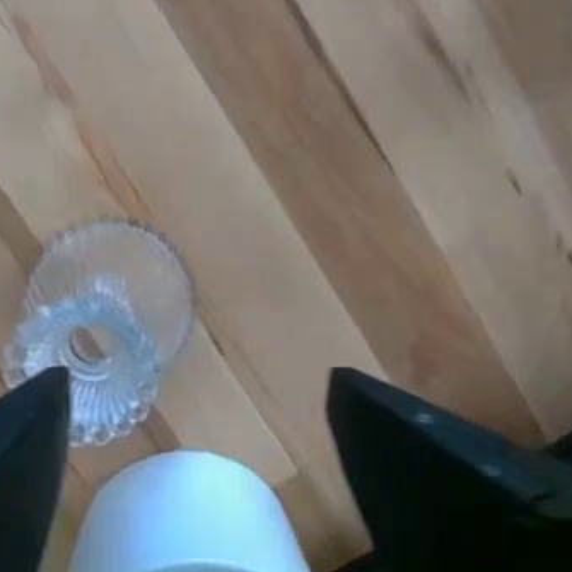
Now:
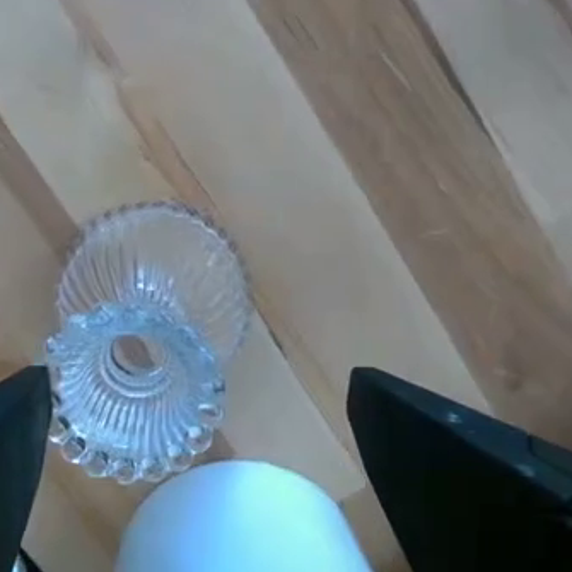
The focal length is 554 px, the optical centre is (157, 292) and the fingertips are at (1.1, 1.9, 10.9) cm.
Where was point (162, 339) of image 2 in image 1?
[111, 328]
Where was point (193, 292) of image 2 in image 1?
[143, 296]
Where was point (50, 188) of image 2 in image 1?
[16, 209]
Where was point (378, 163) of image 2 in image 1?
[300, 191]
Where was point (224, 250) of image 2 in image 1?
[172, 261]
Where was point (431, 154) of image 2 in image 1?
[344, 185]
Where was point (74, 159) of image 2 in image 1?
[36, 184]
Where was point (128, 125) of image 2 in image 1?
[86, 155]
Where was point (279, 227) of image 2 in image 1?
[218, 244]
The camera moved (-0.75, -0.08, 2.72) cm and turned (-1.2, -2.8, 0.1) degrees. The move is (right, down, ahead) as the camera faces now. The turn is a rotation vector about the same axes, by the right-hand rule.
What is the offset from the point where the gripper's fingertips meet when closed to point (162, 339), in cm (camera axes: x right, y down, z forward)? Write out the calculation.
Same point in image 1: (111, 328)
Lens distortion: small
With the camera's turn undone = (111, 328) rotated by (1.2, 2.8, -0.1) degrees = (138, 316)
Disparity in x = 138 - 162 = -24 px
Pixels from centre = 138 - 157 = -19 px
Depth = (focal length * move right - pixels from centre * move ahead) / disparity = (554 * (-0.75) - (-19) * 2.72) / (-24) = (-415.5 - (-51.68)) / (-24) = -363.82 / (-24) = 15.2 cm
Right of the camera = (x - centre x) * depth / focal length = (162 - 157) * 15.2 / 554 = 0.1 cm
Down from the camera = (y - centre y) * depth / focal length = (339 - 292) * 15.2 / 554 = 1.3 cm
From the fingertips = (right, down, depth) - fingertips = (0.1, 1.3, 15.2) - (1.1, 1.9, 10.9) = (-1.0, -0.6, 4.3) cm
Would the fingertips close on that exact spot? no
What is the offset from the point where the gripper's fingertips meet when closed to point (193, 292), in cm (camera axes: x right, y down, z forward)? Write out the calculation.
Same point in image 1: (143, 296)
Lens distortion: small
With the camera's turn undone = (143, 296) rotated by (1.2, 2.8, -0.1) degrees = (170, 284)
Disparity in x = 170 - 193 = -23 px
Pixels from centre = 170 - 157 = 13 px
Depth = (focal length * move right - pixels from centre * move ahead) / disparity = (554 * (-0.75) - 13 * 2.72) / (-23) = (-415.5 - 35.36) / (-23) = -450.86 / (-23) = 19.6 cm
Right of the camera = (x - centre x) * depth / focal length = (193 - 157) * 19.6 / 554 = 1.3 cm
Down from the camera = (y - centre y) * depth / focal length = (292 - 292) * 19.6 / 554 = 0.0 cm
From the fingertips = (right, down, depth) - fingertips = (1.3, 0.0, 19.6) - (1.1, 1.9, 10.9) = (0.2, -1.9, 8.7) cm
Would the fingertips close on that exact spot? no
